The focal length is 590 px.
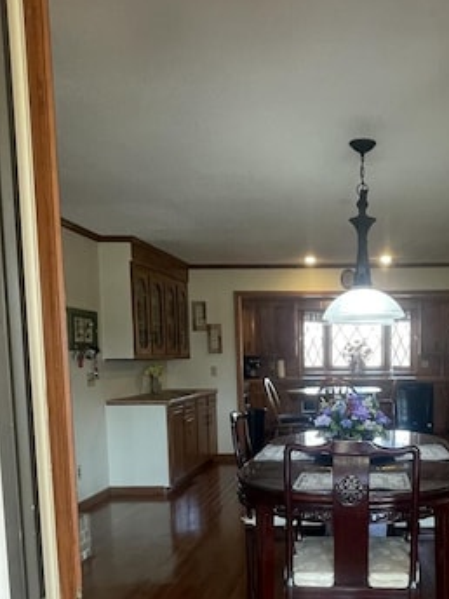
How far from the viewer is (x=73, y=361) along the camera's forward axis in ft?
17.7

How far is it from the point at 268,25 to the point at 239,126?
99 cm

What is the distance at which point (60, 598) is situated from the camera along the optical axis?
1.00 m

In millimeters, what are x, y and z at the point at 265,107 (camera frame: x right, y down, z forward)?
(232, -851, 3037)

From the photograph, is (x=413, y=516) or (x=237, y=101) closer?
(x=413, y=516)

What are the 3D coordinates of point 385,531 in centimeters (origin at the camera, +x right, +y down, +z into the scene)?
(107, 157, 362)

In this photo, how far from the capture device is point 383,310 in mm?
3711

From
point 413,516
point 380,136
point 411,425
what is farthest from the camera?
point 411,425

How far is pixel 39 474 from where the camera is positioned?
1.02m

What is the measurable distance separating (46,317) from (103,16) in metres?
1.62

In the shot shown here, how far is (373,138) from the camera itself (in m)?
3.35

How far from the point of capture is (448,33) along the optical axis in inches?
89.7

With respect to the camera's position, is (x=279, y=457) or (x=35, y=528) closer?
(x=35, y=528)

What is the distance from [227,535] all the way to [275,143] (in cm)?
288

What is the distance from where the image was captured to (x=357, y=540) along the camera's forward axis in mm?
2200

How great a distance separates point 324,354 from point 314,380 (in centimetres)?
38

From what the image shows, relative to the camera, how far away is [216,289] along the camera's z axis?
7.97 m

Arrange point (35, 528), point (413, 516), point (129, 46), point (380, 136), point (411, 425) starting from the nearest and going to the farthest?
1. point (35, 528)
2. point (413, 516)
3. point (129, 46)
4. point (380, 136)
5. point (411, 425)

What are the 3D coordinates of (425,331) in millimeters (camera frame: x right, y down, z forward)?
(2660, 447, 7503)

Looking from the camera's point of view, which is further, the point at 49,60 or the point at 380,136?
the point at 380,136

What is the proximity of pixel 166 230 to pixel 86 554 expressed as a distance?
10.1 ft

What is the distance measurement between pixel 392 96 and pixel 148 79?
3.47 ft

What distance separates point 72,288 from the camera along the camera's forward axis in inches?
219
